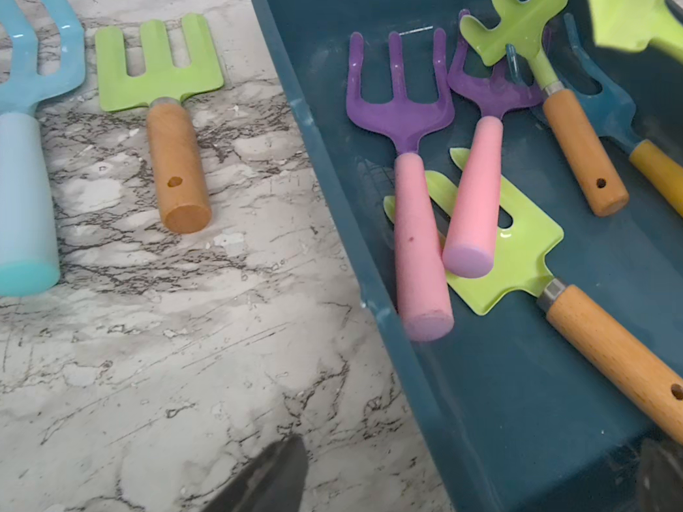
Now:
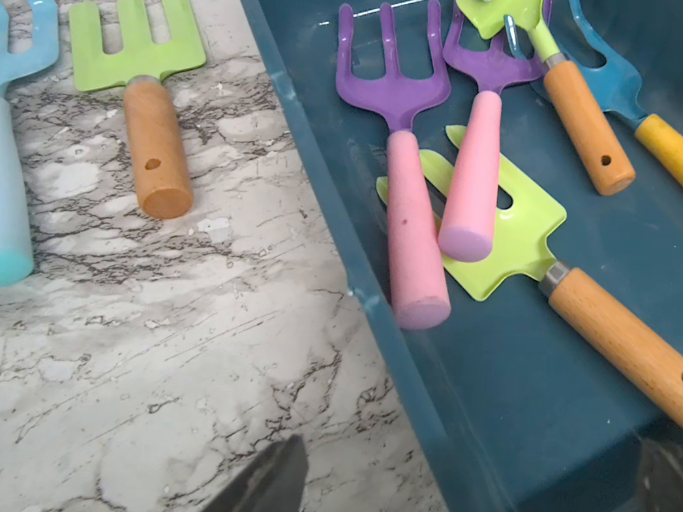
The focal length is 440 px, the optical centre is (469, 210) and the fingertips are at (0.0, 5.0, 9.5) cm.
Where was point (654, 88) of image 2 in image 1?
[647, 115]
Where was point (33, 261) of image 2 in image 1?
[59, 271]
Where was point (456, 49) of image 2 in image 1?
[460, 76]
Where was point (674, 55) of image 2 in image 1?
[665, 84]
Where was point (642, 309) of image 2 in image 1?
[635, 325]
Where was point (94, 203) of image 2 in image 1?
[117, 217]
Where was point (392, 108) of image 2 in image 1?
[399, 131]
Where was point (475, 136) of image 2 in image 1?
[478, 159]
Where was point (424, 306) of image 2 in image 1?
[429, 319]
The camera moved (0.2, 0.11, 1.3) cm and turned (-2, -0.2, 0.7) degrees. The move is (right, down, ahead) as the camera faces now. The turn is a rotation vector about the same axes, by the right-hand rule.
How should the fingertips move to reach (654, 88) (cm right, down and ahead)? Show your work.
Match in image 1: (647, 115)
Lens distortion: small
Without the rotation = (647, 115) rotated by (2, 0.2, -0.7) degrees = (649, 96)
Shift in y = 96 - 88 = 8 px, too small to triangulate
Estimated depth ≈ 28.9 cm
Right of the camera ≈ 12.2 cm
Down from the camera ≈ -7.5 cm
Offset = (right, down, depth) - fingertips = (12.2, -7.5, 28.9) - (0.0, 5.0, 9.5) = (12.2, -12.5, 19.4) cm
Between the fingers? no
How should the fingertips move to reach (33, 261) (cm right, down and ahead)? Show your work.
Match in image 1: (59, 271)
Lens distortion: small
Without the rotation = (59, 271) rotated by (2, 0.2, -0.7) degrees = (64, 260)
Shift in x = 64 - 33 = 31 px
Pixels from centre = 64 - 469 = -405 px
Depth = (focal length · move right - pixels from centre · move ahead) / shift = (440 · 0.2 - (-405) · 1.3) / 31 = (88 - (-526.5)) / 31 = 614.5 / 31 = 19.8 cm
Right of the camera ≈ -19.7 cm
Down from the camera ≈ 2.1 cm
Offset = (right, down, depth) - fingertips = (-19.7, 2.1, 19.8) - (0.0, 5.0, 9.5) = (-19.7, -2.9, 10.3) cm
Between the fingers? no
